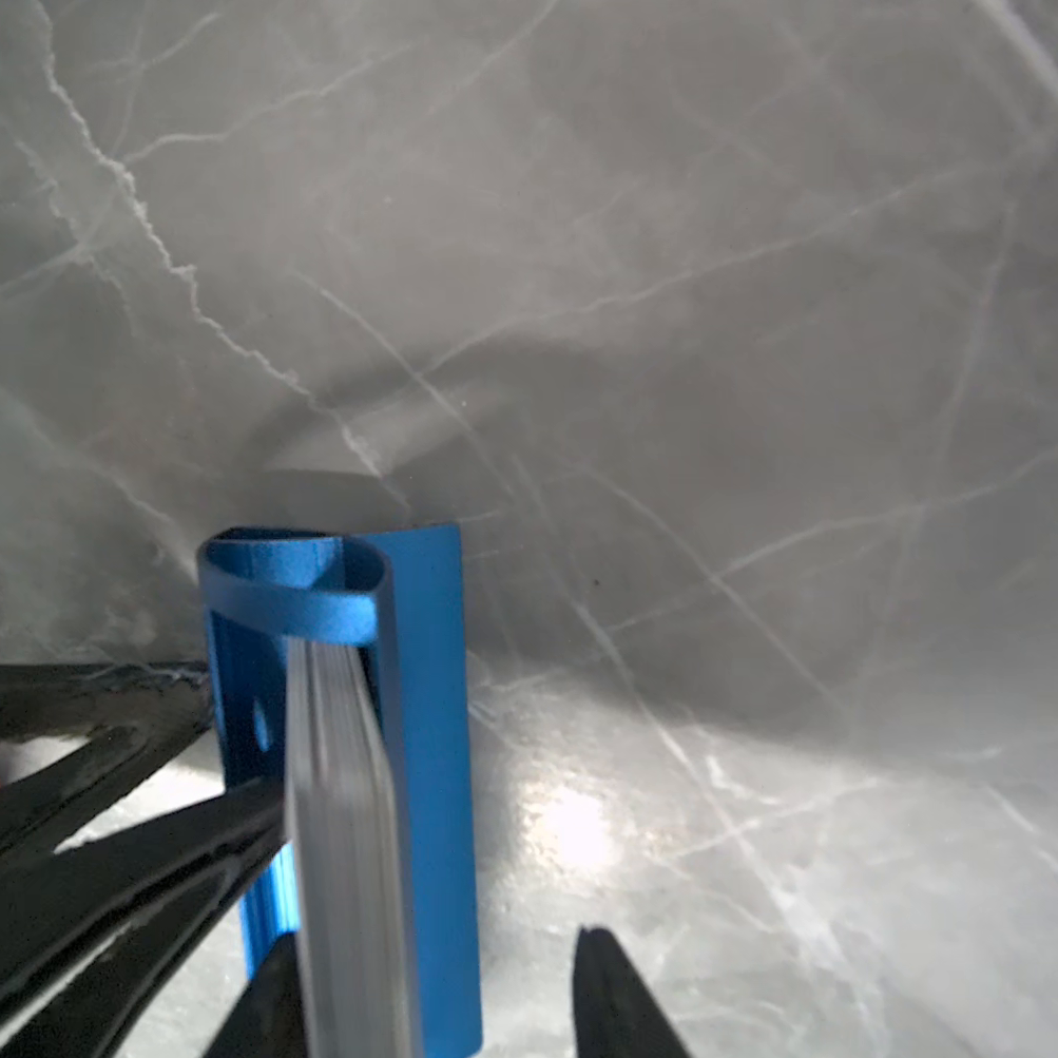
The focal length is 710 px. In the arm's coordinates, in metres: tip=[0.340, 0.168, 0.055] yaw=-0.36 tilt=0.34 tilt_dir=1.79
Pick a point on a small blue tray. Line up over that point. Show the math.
Small blue tray: at (428, 716)
Spot straight below the gripper: (429, 972)
Gap right in the image ~ -0.007 m
Gap up in the image ~ 0.020 m
Image right, in the arm's axes = (cos(yaw), sin(yaw)) = (cos(-0.36), sin(-0.36)) = (0.936, -0.352)
Image up, in the arm's axes = (-sin(yaw), cos(yaw)) = (0.352, 0.936)
Move = gap right * image right + gap up * image up = -0.007 * (0.936, -0.352) + 0.020 * (0.352, 0.936) = (0.000, 0.021) m
Goal = tip + move = (0.340, 0.168) + (0.000, 0.021) = (0.340, 0.189) m
Distance to move = sqrt(0.000**2 + 0.021**2) = 0.021 m
Already lined up (within 0.02 m)? 0.021 >= 0.02, so no
